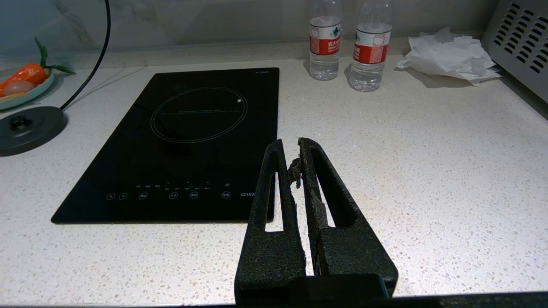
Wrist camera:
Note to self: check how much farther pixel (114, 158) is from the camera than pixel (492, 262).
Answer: 15.8 centimetres
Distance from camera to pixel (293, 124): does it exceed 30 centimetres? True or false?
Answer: true
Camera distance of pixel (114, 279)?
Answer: 31.6 centimetres
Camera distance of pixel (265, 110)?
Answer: 53.5 centimetres
